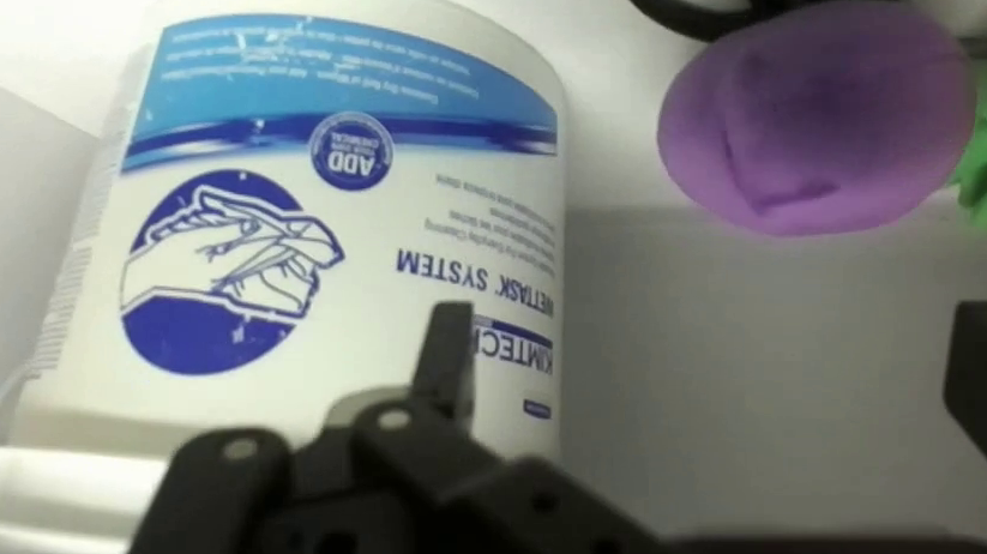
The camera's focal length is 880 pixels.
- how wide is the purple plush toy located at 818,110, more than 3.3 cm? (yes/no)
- Yes
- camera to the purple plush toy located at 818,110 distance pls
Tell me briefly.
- Around 21.5 cm.
